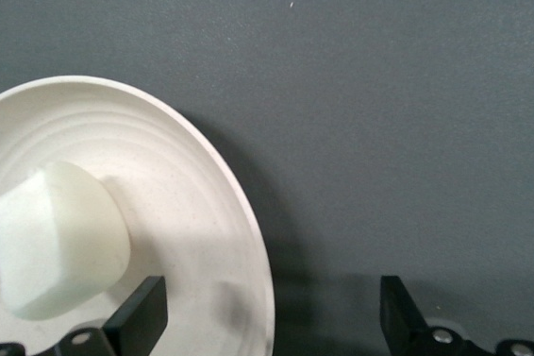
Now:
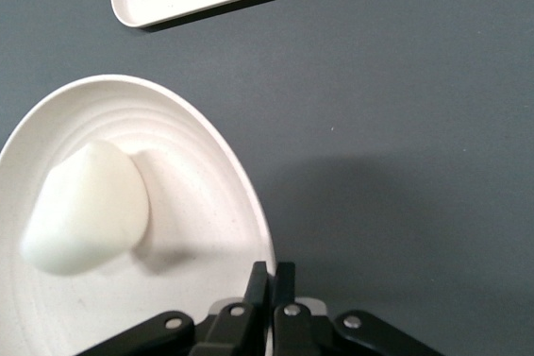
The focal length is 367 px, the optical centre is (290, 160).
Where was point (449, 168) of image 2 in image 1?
[507, 99]
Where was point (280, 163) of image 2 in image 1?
[195, 59]
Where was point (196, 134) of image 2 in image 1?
moved
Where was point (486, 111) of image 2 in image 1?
out of view
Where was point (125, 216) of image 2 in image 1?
moved
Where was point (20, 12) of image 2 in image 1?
out of view
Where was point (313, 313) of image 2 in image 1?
on the gripper
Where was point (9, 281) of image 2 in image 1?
out of view
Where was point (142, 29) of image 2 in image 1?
out of view
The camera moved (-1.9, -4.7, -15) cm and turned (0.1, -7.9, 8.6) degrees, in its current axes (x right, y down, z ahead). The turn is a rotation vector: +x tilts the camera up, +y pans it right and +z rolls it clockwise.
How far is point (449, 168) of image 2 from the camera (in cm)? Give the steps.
Match in image 1: (507, 99)
Lens distortion: small
With the camera's turn undone = (507, 99) rotated by (-0.1, 7.9, -8.6) degrees = (568, 55)
Disparity in x = 568 - 449 = 119 px
Pixels from centre = 568 - 290 = 278 px
Depth = (focal length * move right - pixels from centre * move ahead) / disparity = (367 * (-1.9) - 278 * (-15)) / 119 = (-697.3 - (-4170)) / 119 = 3472.7 / 119 = 29.2 cm
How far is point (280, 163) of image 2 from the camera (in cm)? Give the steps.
Match in image 1: (195, 59)
Lens distortion: small
With the camera's turn undone = (195, 59) rotated by (-0.1, 7.9, -8.6) degrees = (234, 74)
Disparity in y = 74 - 163 = -89 px
Pixels from centre = 74 - 160 = -86 px
Depth = (focal length * move down - pixels from centre * move ahead) / disparity = (367 * (-4.7) - (-86) * (-15)) / (-89) = (-1724.9 - 1290) / (-89) = -3014.9 / (-89) = 33.9 cm
